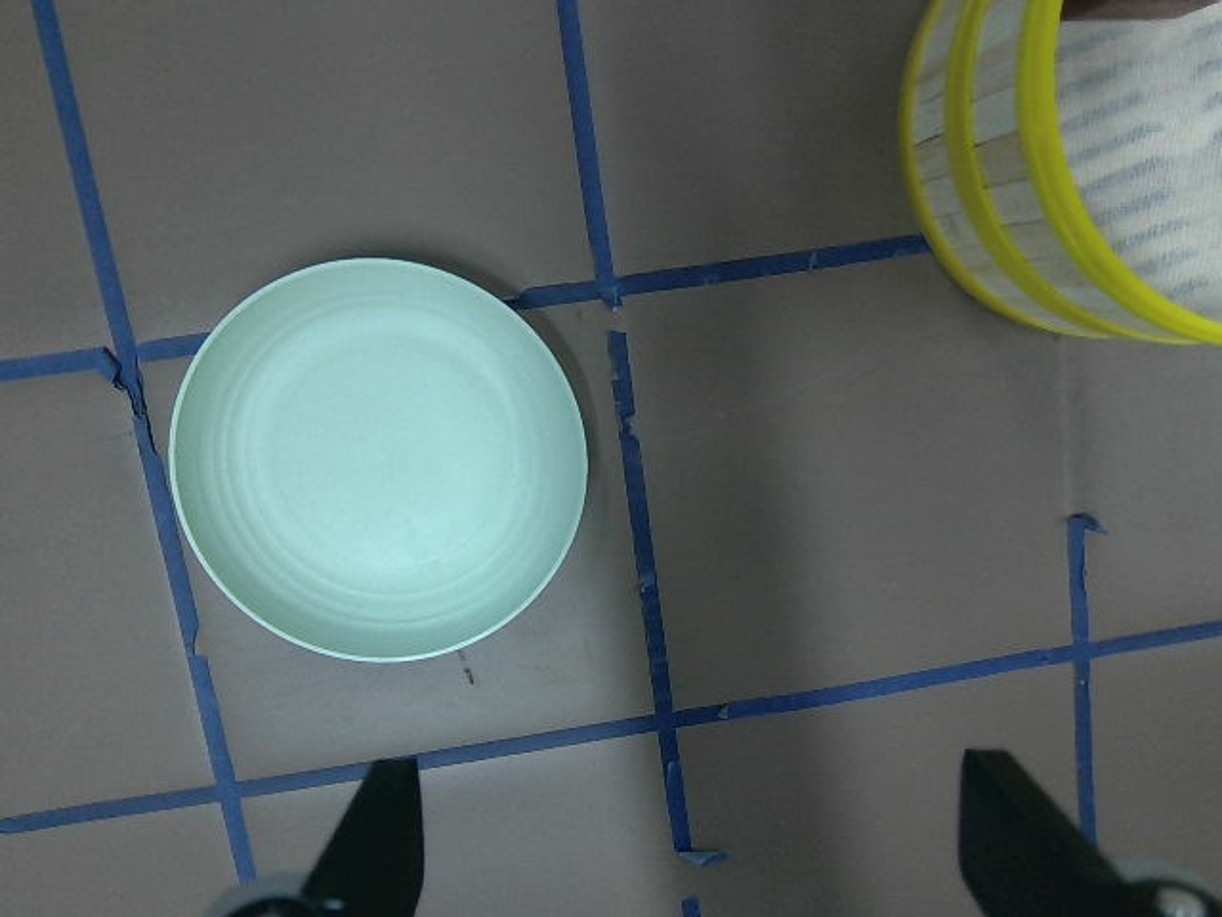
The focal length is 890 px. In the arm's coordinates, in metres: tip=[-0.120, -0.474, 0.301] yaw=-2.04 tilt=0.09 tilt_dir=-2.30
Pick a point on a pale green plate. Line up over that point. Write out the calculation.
Pale green plate: pixel (379, 461)
Where the gripper would land: (595, 491)
Gap right in the image ≈ -0.111 m
Gap up in the image ≈ 0.021 m
Image right, in the arm's axes = (cos(yaw), sin(yaw)) = (cos(-2.04), sin(-2.04)) = (-0.452, -0.892)
Image up, in the arm's axes = (-sin(yaw), cos(yaw)) = (0.892, -0.452)
Move = gap right · image right + gap up · image up = -0.111 · (-0.452, -0.892) + 0.021 · (0.892, -0.452) = (0.069, 0.090) m
Goal = tip + move = (-0.120, -0.474) + (0.069, 0.090) = (-0.051, -0.384) m
Distance to move = √(0.069² + 0.090²) = 0.113 m
Lined up before moving (within 0.02 m)? 0.113 ≥ 0.02, so no
